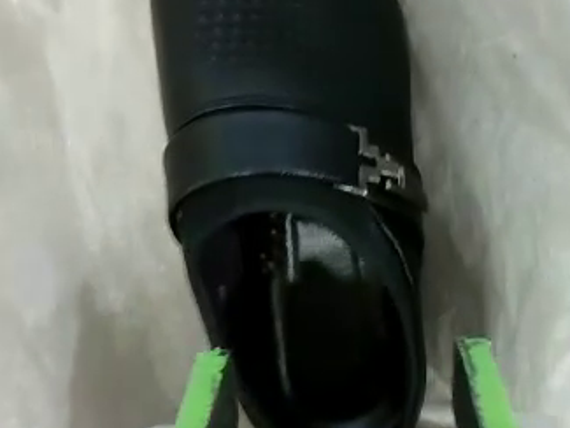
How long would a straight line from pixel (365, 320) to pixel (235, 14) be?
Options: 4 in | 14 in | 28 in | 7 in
4 in
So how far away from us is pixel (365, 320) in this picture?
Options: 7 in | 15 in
7 in
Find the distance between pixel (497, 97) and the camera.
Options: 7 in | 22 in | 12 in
7 in
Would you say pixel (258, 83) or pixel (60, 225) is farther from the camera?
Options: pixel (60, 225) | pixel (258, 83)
pixel (60, 225)
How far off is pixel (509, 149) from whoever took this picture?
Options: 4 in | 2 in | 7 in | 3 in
7 in
